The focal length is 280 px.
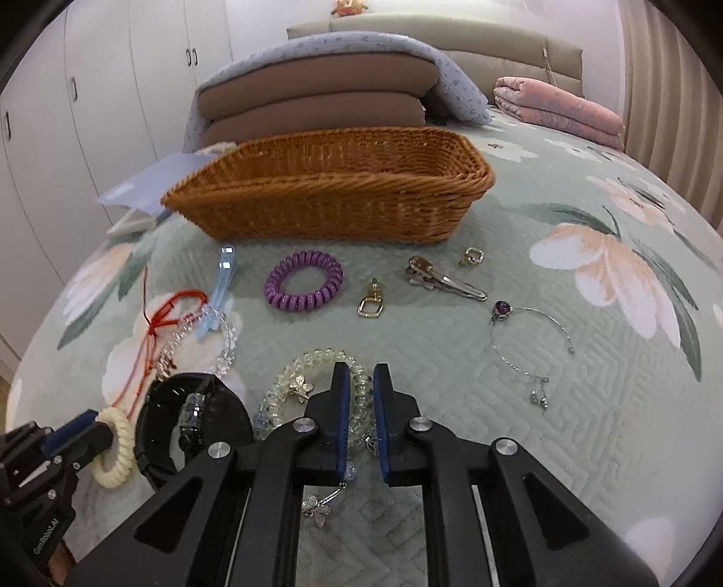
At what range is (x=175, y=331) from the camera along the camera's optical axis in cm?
17.0

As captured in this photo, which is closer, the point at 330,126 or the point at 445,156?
the point at 445,156

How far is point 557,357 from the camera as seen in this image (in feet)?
0.425

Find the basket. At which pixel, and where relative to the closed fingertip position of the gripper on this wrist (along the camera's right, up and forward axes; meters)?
[326,203], offset (-0.025, 0.104, 0.054)

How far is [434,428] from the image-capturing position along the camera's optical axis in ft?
0.253

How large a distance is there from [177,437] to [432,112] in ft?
3.057

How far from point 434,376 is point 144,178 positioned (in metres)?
0.580

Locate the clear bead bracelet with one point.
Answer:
(289,375)

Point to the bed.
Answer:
(565,389)

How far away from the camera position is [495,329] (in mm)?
149

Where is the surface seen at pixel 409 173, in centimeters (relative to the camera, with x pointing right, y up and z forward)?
(5.7, 15.0, 29.9)

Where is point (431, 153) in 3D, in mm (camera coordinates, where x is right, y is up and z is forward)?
(82, 171, 282)

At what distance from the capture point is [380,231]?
0.677ft

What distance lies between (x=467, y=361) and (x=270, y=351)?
0.365ft

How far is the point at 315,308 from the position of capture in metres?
0.175

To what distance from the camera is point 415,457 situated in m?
0.070

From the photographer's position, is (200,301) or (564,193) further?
(564,193)

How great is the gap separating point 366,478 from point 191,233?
31.3 centimetres

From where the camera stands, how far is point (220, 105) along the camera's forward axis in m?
0.533

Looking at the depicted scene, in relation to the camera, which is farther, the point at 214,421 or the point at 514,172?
the point at 514,172
